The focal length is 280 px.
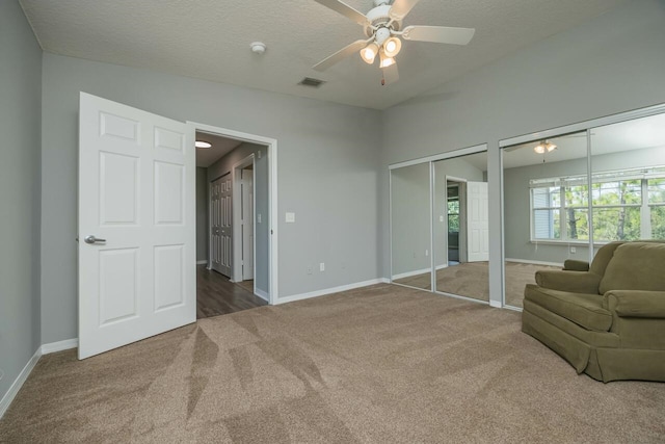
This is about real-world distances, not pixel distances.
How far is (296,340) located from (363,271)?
89.2 inches

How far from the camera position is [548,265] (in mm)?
3168

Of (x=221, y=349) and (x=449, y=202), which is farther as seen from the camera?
(x=449, y=202)

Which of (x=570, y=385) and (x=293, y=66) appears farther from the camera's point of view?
(x=293, y=66)

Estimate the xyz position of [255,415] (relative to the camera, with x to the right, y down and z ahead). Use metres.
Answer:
(-0.43, 1.07, 1.57)

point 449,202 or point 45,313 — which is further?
point 449,202

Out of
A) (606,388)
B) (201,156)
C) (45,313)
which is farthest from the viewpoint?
(201,156)

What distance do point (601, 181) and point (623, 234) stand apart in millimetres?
521

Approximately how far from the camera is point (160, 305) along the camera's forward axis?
9.16 ft

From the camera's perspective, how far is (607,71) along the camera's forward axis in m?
2.57

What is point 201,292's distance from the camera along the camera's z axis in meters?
4.49

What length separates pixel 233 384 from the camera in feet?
6.16

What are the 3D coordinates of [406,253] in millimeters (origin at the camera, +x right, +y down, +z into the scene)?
(1225, 514, 4664)

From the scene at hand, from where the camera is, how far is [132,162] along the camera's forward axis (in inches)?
102

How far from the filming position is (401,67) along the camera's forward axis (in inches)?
131

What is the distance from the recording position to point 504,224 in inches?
133

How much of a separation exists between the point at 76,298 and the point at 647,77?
540cm

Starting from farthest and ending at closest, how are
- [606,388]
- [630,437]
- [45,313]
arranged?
1. [45,313]
2. [606,388]
3. [630,437]

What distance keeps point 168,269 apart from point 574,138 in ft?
14.1

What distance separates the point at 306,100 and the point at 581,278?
377 centimetres

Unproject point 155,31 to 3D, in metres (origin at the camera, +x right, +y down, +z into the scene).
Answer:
(-1.58, -1.70, 2.52)

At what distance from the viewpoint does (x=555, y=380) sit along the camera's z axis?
6.14ft

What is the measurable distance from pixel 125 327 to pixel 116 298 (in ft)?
0.87
